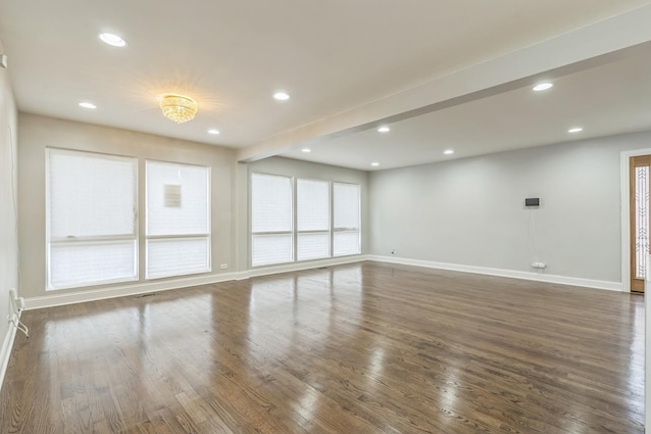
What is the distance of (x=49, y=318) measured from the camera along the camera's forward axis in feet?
12.8

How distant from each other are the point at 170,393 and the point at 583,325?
445 cm

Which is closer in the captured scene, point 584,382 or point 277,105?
point 584,382

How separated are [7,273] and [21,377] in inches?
50.1

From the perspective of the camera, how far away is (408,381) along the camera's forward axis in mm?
2363

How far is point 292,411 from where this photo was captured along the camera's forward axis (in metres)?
2.01

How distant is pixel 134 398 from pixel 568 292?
20.8ft

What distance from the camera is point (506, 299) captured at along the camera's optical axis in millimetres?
4776

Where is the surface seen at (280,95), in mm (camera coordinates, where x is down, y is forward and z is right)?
(-1468, 3647, -549)

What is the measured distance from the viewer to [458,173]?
24.5 feet

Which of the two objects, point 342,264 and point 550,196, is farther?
point 342,264

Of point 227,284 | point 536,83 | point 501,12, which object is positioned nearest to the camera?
point 501,12

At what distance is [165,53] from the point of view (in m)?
2.72

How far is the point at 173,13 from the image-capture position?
7.18ft

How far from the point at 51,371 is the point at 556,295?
21.8ft

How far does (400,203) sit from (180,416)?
24.9 feet

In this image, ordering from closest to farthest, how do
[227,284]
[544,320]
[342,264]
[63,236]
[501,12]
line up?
[501,12]
[544,320]
[63,236]
[227,284]
[342,264]

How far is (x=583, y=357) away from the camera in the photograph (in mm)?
2765

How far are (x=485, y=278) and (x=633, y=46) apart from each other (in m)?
5.17

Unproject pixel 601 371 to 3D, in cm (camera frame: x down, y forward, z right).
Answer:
(129, 252, 231)

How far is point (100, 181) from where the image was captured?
4880 mm

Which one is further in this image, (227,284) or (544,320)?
(227,284)

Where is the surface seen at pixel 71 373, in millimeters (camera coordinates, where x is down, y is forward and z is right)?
(1306, 2520, -2119)
